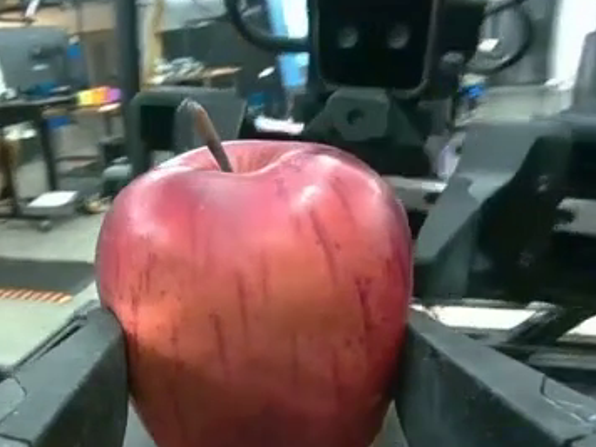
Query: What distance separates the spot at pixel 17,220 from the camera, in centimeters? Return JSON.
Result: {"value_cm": 420.9}
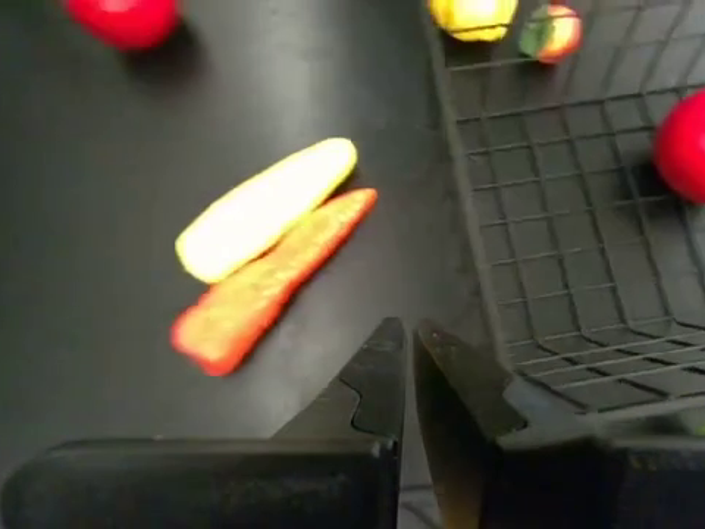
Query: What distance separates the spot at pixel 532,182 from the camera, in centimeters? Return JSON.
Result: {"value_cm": 30.6}
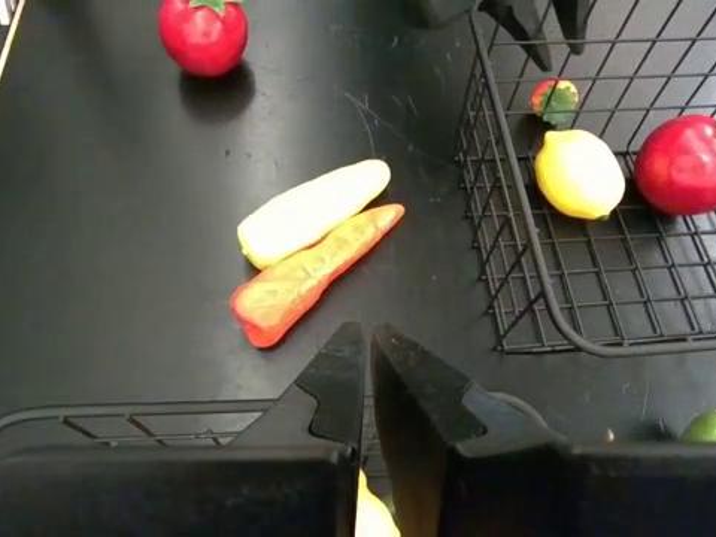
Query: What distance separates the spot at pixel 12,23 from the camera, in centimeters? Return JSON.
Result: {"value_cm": 41.0}
